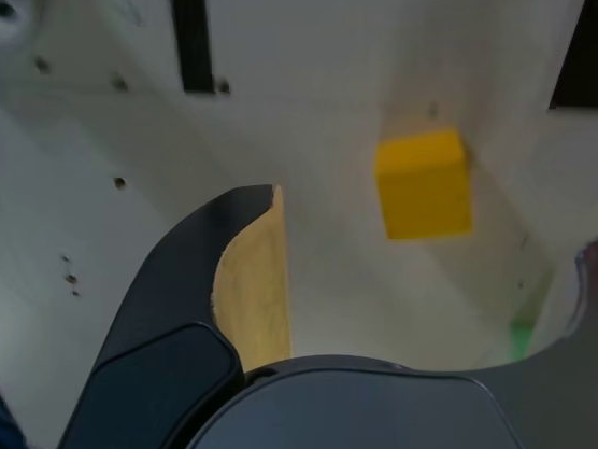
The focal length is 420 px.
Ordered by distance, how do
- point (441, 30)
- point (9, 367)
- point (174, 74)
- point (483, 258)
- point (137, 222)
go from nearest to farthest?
point (441, 30), point (174, 74), point (483, 258), point (137, 222), point (9, 367)

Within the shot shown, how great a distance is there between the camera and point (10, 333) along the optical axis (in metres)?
0.410

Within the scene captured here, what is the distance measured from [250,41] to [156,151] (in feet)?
0.307

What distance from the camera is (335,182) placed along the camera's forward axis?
0.252 m

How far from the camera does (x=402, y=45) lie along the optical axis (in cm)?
20.7

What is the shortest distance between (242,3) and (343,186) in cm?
11.2

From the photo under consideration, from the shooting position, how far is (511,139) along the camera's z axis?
22.0cm

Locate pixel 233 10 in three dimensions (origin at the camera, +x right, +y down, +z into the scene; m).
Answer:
(-0.033, -0.109, 0.212)

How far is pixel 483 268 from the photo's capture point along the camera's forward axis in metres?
0.262

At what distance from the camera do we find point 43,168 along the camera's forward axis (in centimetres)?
28.9

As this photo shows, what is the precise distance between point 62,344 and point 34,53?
0.914 feet

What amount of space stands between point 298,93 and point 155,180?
115mm

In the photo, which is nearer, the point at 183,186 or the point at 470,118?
the point at 470,118

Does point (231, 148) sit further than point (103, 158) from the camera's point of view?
No

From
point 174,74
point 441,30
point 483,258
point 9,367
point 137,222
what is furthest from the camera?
point 9,367

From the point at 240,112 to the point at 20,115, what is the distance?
15.5cm

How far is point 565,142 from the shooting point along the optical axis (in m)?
0.216

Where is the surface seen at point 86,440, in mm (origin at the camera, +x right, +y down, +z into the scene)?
(-30, 31, 58)

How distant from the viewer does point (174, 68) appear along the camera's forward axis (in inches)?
9.19

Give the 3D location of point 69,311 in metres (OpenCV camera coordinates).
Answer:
(-0.209, 0.079, 0.370)

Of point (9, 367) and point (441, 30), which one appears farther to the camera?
point (9, 367)

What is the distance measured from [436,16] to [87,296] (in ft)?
1.089

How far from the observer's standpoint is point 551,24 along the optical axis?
191 millimetres
